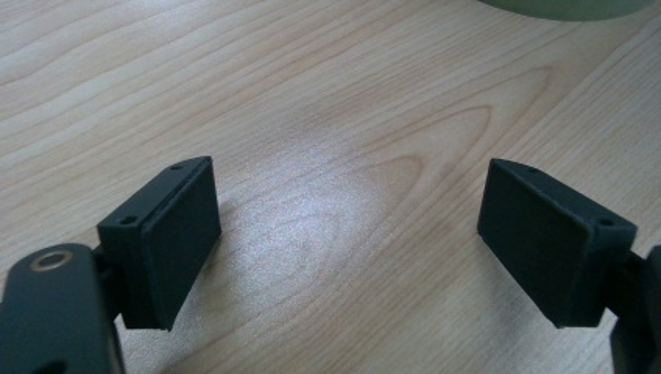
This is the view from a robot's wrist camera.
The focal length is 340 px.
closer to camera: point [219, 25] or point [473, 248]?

Point [473, 248]

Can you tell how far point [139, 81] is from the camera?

Roughly 125 millimeters

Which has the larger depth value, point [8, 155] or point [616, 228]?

Point [8, 155]

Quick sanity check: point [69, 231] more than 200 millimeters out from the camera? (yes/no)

No

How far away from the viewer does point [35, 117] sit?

Roughly 116 millimeters

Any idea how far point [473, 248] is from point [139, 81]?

Roughly 131 millimeters

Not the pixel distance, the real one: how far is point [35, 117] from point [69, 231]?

Roughly 47 millimeters

